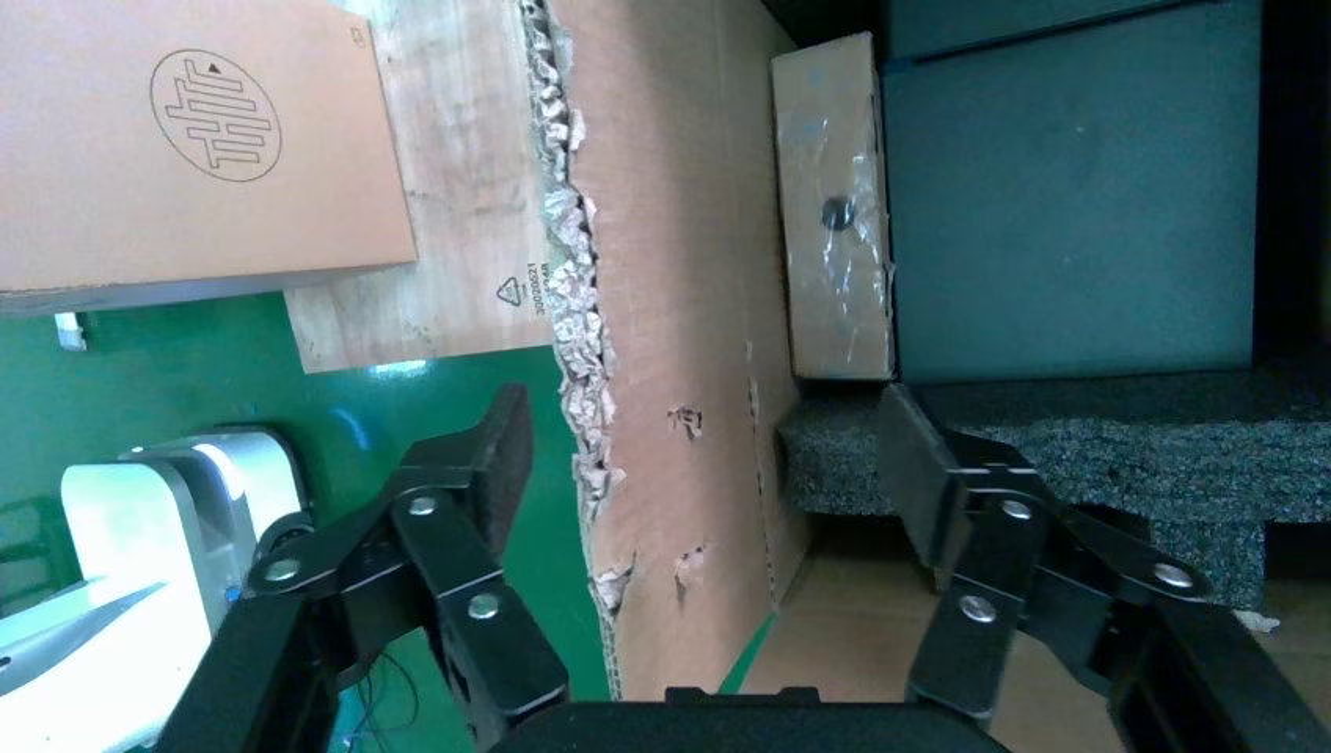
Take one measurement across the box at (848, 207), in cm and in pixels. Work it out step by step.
True size: about 5.3 cm
Opposite edges: (784, 212), (884, 205)
Size in the image = sqrt((884 - 784)^2 + (212 - 205)^2) = 100 px
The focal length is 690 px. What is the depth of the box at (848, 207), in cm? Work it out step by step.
Depth = focal length * true size / size in the image = 690 * 5.3 / 100 = 36.6 cm
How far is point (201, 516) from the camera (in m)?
1.494
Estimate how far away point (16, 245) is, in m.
0.661
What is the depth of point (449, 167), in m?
1.078
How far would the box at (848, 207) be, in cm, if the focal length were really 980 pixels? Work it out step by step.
Depth = focal length * true size / size in the image = 980 * 5.3 / 100 = 51.9 cm
